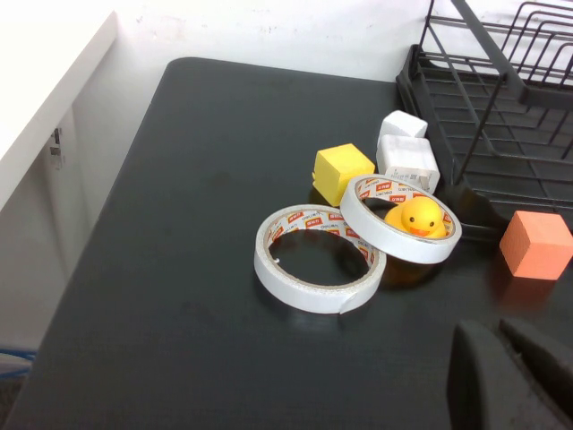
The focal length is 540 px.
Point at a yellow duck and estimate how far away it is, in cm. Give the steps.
Pixel: (416, 217)
Edges: (394, 207), (443, 223)
Apparent span = √((443 - 394)² + (223 - 207)²) = 52 px
Actual span ≈ 4.0 cm
Distance = focal length · actual span / apparent span = 540 · 4.0 / 52 = 41.5 cm
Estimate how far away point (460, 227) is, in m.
0.419
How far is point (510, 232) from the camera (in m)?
0.423
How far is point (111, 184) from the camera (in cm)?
79.5
